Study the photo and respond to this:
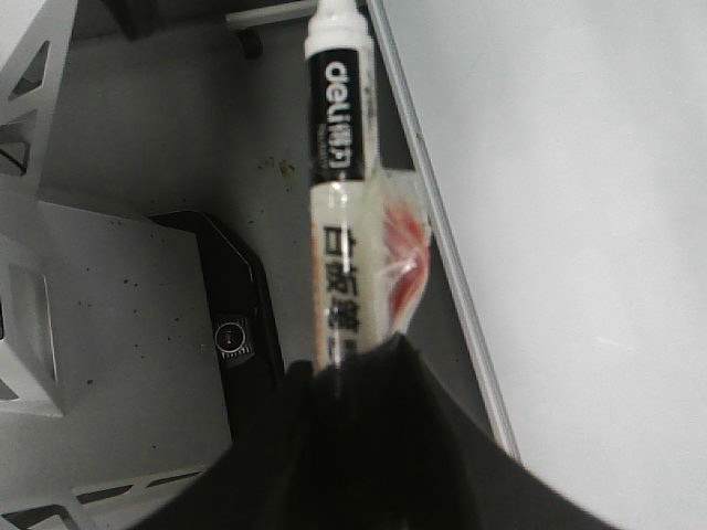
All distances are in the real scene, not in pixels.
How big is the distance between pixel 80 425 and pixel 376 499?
1.763ft

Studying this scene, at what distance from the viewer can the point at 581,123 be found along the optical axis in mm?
349

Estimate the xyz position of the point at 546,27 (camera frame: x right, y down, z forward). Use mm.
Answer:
(130, -150, 364)

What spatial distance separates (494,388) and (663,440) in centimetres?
12.1

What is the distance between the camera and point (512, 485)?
0.069 meters

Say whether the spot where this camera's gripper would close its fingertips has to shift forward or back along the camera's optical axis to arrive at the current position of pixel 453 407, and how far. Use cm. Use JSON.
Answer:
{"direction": "back", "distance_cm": 2.7}

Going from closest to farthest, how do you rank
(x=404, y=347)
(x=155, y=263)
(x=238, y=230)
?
(x=404, y=347)
(x=155, y=263)
(x=238, y=230)

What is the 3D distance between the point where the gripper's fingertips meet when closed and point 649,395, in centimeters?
27.6

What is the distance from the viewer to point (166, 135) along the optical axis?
1172 mm

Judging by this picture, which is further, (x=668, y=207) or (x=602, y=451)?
(x=602, y=451)

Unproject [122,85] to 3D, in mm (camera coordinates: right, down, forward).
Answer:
(-497, -363, 1194)

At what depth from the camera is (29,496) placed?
0.446 m

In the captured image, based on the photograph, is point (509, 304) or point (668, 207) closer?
point (668, 207)

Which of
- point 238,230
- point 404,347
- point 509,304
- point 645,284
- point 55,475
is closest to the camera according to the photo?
point 404,347

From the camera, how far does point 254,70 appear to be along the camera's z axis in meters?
1.212

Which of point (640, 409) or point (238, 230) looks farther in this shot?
point (238, 230)

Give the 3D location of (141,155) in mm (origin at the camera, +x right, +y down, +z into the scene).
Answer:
(-441, -206, 1159)

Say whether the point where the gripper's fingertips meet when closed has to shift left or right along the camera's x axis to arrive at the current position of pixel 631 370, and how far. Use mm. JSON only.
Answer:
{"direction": "right", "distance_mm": 167}

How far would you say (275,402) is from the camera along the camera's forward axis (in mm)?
96

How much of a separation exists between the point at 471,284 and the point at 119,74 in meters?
1.058

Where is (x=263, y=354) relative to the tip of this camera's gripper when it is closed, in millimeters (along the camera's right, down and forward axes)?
(-160, 154, 869)

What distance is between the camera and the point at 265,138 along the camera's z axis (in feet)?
3.876

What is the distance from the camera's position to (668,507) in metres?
0.319

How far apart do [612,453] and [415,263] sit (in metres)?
0.297

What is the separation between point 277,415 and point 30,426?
48.4cm

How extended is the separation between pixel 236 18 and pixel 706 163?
1.098 metres

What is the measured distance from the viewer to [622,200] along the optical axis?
0.331m
